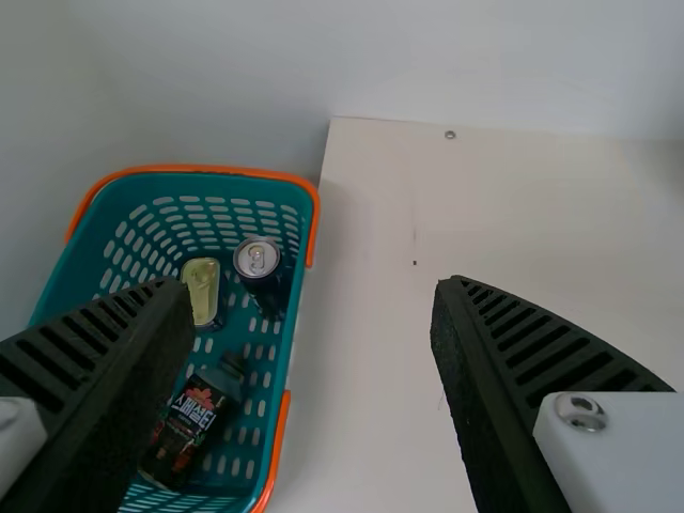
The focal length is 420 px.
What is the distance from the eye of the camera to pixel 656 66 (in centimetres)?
48.6

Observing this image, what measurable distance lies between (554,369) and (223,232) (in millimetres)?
567

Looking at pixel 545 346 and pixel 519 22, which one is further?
pixel 519 22

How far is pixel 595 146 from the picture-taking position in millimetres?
569

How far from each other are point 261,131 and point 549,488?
640 millimetres

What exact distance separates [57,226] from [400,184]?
0.446m

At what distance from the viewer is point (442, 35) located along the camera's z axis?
48.2 centimetres

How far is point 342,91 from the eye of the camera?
1.848 ft

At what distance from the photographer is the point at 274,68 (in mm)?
542

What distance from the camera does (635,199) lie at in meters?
0.526

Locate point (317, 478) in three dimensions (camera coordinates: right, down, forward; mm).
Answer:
(-22, 213, 387)

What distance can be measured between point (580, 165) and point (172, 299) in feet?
1.937

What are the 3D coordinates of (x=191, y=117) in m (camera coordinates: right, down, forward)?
(-0.227, -0.201, 0.628)

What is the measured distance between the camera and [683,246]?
0.492 metres

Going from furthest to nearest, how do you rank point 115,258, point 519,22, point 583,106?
point 583,106 > point 115,258 > point 519,22

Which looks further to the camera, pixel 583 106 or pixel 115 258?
pixel 583 106

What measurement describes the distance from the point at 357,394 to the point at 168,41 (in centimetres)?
48.3

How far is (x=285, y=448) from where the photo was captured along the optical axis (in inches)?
15.74

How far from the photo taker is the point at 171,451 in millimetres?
467

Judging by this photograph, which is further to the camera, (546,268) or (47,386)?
(546,268)

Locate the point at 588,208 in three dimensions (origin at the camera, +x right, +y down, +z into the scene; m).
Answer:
(0.310, -0.052, 0.520)

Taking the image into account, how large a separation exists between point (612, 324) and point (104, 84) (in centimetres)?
71.3

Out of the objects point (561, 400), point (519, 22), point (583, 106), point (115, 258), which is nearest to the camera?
point (561, 400)
